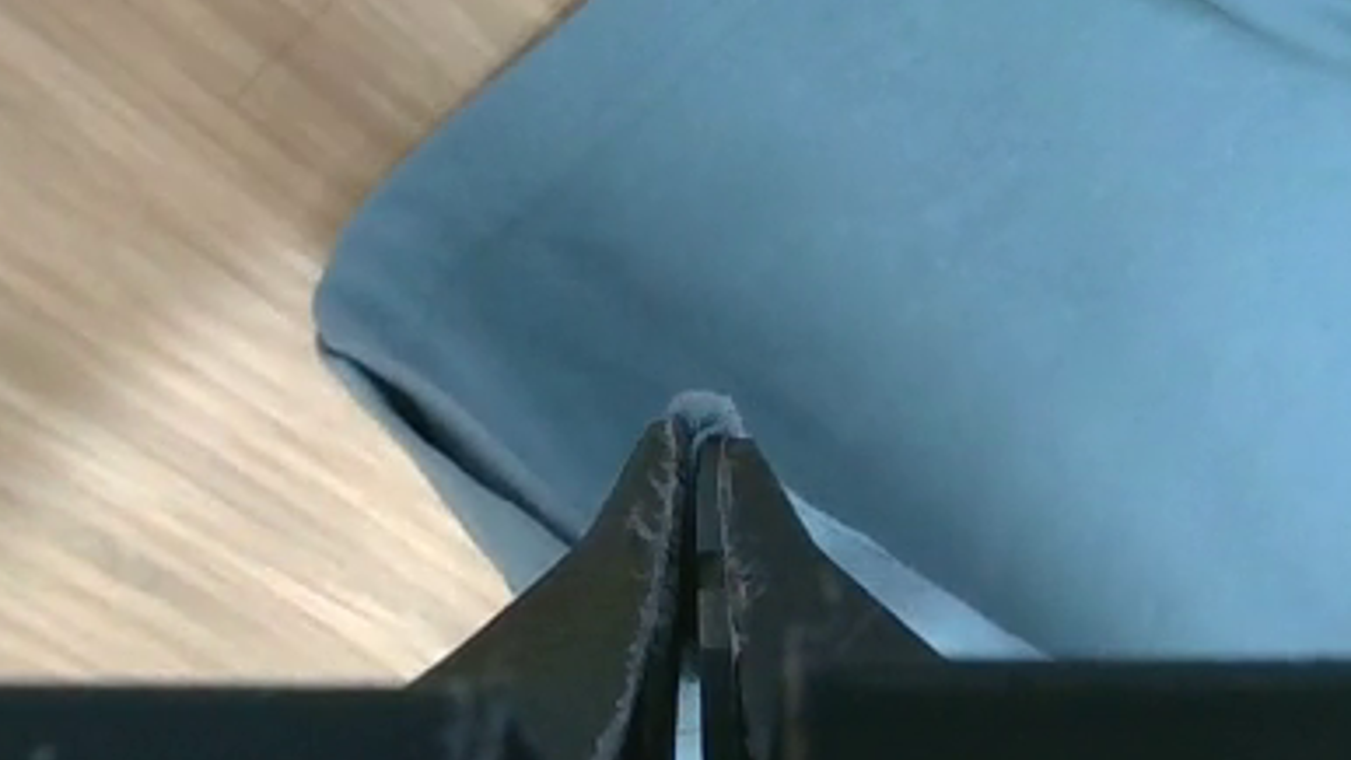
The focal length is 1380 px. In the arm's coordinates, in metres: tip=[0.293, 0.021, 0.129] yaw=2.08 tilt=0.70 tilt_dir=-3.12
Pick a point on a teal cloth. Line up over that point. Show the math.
Teal cloth: at (1237, 180)
Going straight down, the gripper lands at: (472, 221)
Offset right in the picture ≈ 0.178 m
Offset up in the picture ≈ -0.004 m
Picture right, in the arm's axes = (cos(yaw), sin(yaw)) = (cos(2.08), sin(2.08)) = (-0.487, 0.873)
Picture up, in the arm's axes = (-sin(yaw), cos(yaw)) = (-0.873, -0.487)
Move = offset right × picture right + offset up × picture up = 0.178 × (-0.487, 0.873) + (-0.004) × (-0.873, -0.487) = (-0.083, 0.157) m
Goal = tip + move = (0.293, 0.021) + (-0.083, 0.157) = (0.210, 0.178) m
Distance to move = √((-0.083)² + 0.157²) = 0.178 m
Lined up already (within 0.02 m)? 0.178 ≥ 0.02, so no
